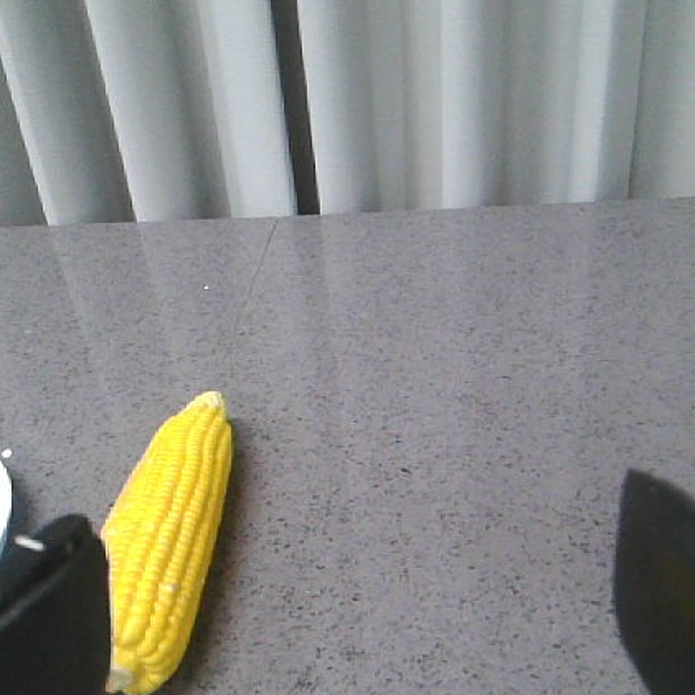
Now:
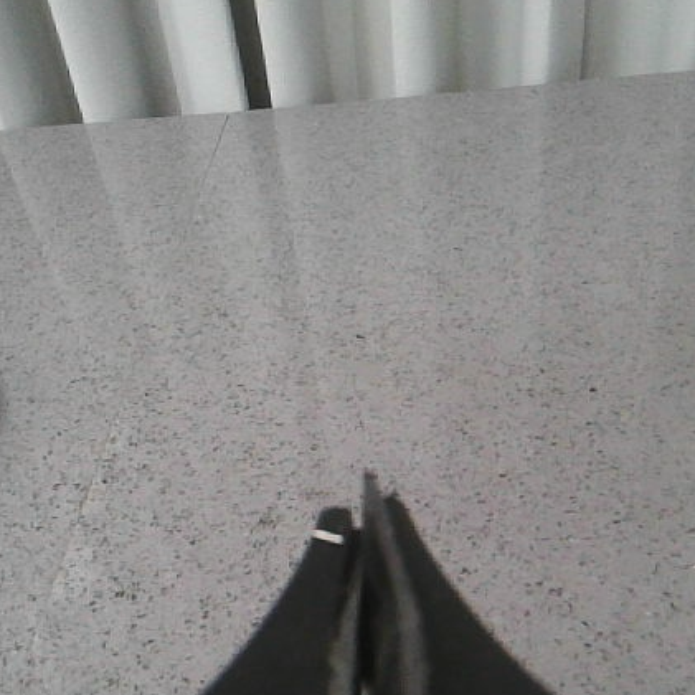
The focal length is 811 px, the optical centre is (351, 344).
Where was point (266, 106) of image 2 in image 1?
[315, 212]
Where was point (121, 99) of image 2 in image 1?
[173, 199]
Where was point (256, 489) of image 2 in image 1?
[295, 643]
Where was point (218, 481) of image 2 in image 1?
[256, 631]
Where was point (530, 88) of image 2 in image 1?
[578, 205]
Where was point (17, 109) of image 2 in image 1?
[72, 205]
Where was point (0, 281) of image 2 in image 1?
[45, 387]
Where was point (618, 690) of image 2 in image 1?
out of view
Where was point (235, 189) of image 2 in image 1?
[281, 298]
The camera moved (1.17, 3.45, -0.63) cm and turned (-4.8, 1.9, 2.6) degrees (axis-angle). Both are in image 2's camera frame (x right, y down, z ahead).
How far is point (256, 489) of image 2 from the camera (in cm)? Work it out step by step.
In image 1: (295, 643)
Lens distortion: small
Without the rotation = (295, 643) rotated by (4.8, -1.9, -2.6) degrees = (282, 571)
Disparity in y = 571 - 489 = 82 px
Pixels from centre = 571 - 344 = 227 px
Depth = (focal length · move down - pixels from centre · move ahead) / disparity = (811 · 3.45 - 227 · (-0.63)) / 82 = (2797.95 - (-143.01)) / 82 = 2940.96 / 82 = 35.9 cm
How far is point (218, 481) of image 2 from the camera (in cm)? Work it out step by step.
In image 1: (256, 631)
Lens distortion: small
Without the rotation = (256, 631) rotated by (4.8, -1.9, -2.6) degrees = (243, 562)
Disparity in y = 562 - 481 = 81 px
Pixels from centre = 562 - 344 = 218 px
Depth = (focal length · move down - pixels from centre · move ahead) / disparity = (811 · 3.45 - 218 · (-0.63)) / 81 = (2797.95 - (-137.34)) / 81 = 2935.29 / 81 = 36.2 cm
